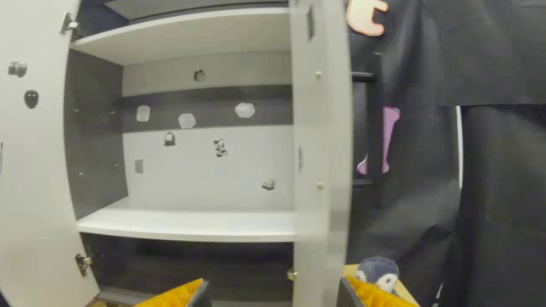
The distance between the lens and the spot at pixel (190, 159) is 0.716 m.
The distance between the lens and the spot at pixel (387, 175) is 0.977 m.
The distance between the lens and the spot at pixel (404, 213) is 0.971 m.
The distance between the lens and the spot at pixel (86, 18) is 0.449 m.
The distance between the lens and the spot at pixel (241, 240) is 0.450 m.
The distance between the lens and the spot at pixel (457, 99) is 0.876 m.
